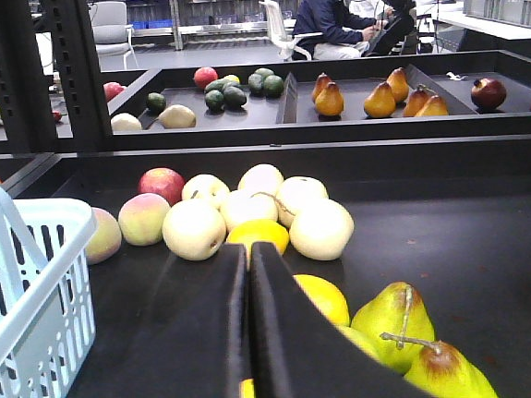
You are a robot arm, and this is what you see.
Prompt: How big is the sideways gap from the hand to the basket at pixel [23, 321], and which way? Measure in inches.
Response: left by 6.0

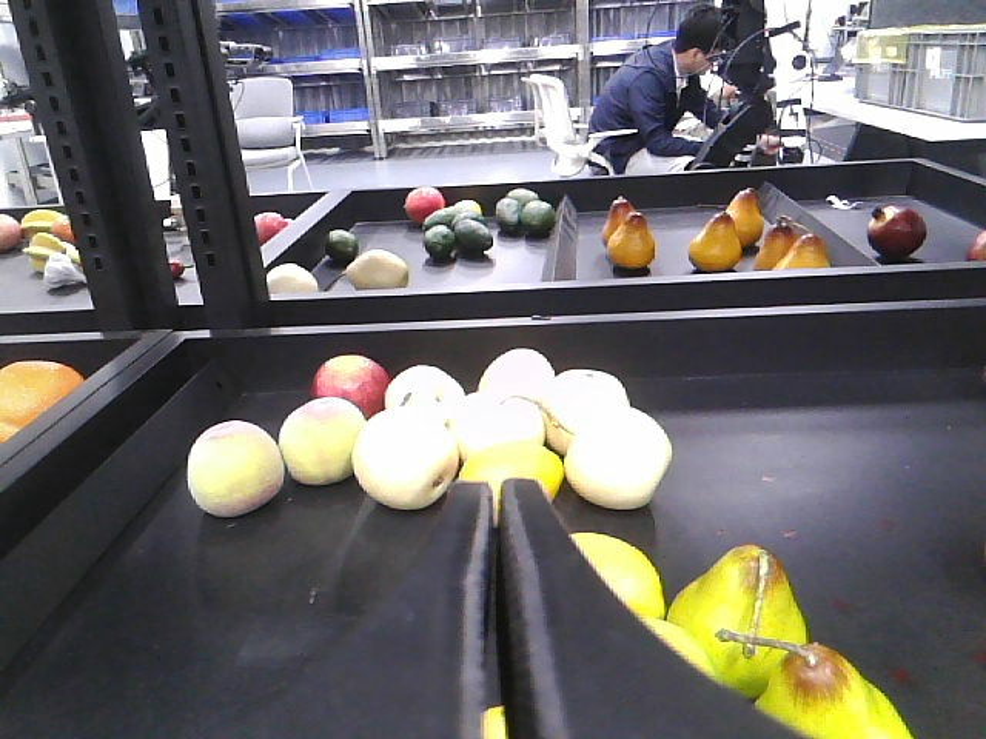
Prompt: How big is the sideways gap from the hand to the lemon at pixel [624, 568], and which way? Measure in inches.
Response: right by 3.2

